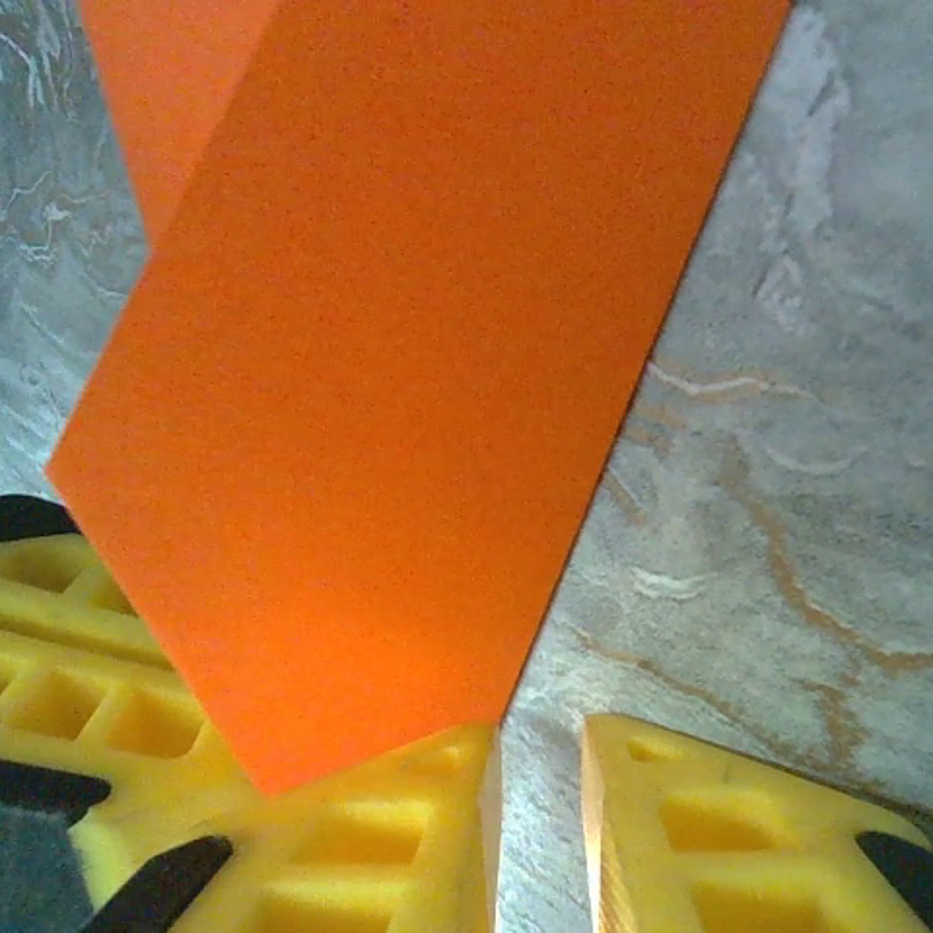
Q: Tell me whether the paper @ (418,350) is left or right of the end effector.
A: I'm going with left.
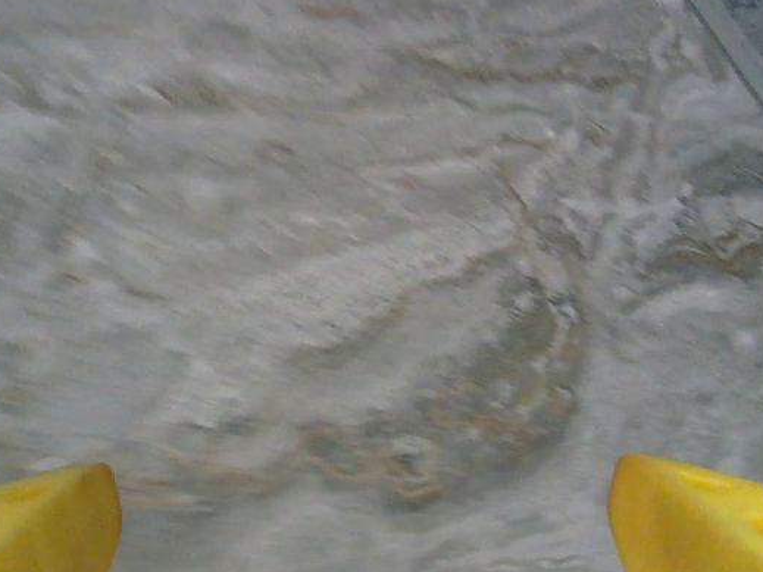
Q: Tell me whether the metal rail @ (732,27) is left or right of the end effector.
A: I'm going with right.
